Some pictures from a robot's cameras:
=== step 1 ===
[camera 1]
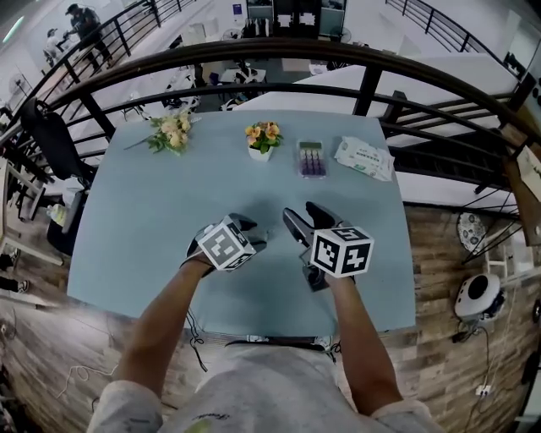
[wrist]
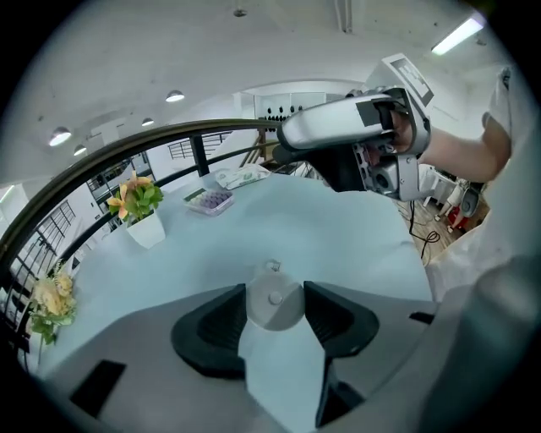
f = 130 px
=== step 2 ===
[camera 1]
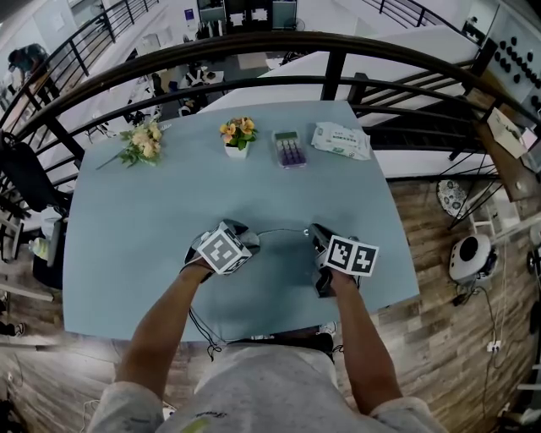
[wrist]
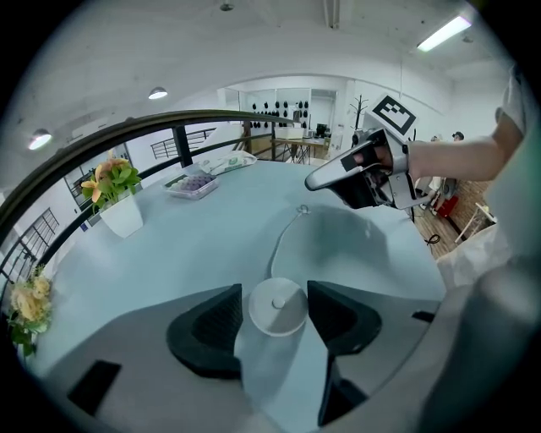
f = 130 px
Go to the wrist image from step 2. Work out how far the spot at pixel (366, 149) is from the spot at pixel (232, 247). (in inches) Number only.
8.7
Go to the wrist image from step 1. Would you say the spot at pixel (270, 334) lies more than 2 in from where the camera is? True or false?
true
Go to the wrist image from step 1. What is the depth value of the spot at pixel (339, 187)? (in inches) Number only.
6.1
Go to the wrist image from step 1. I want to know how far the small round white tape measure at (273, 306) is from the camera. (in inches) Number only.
3.5
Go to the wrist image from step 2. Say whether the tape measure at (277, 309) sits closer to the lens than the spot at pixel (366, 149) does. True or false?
true
